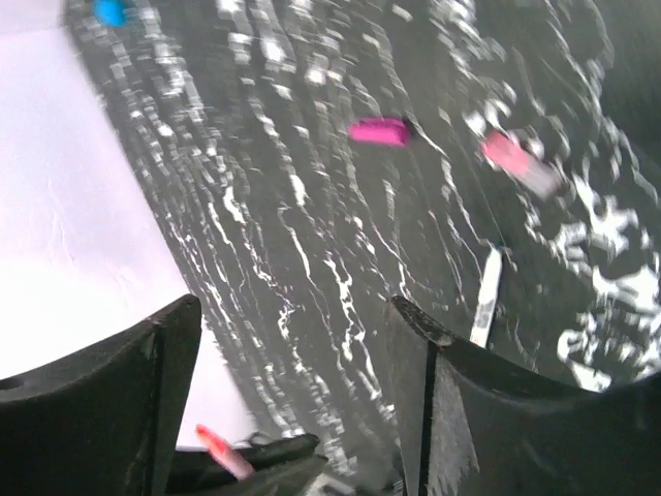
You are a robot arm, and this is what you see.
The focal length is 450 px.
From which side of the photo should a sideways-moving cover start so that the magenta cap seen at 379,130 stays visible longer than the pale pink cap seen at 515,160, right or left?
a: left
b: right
b: right
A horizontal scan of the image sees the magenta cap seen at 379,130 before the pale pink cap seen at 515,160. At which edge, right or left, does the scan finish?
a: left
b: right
b: right
